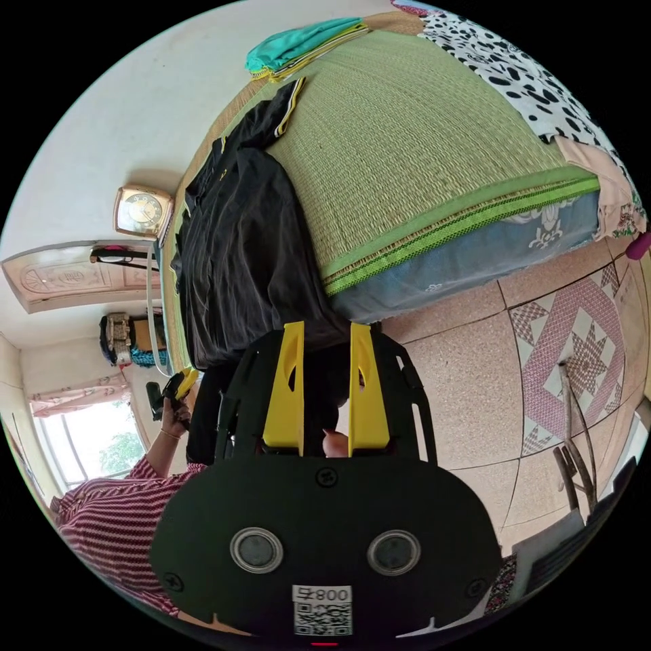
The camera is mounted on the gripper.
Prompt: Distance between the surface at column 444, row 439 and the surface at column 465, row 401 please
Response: Approx. 18.2 centimeters.

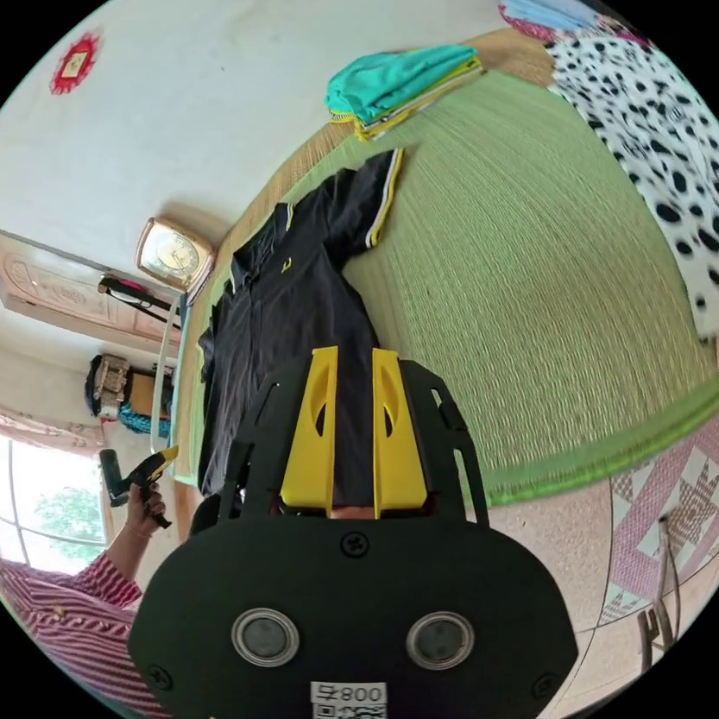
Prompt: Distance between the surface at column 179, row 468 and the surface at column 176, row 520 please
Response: Approx. 242.5 centimeters.

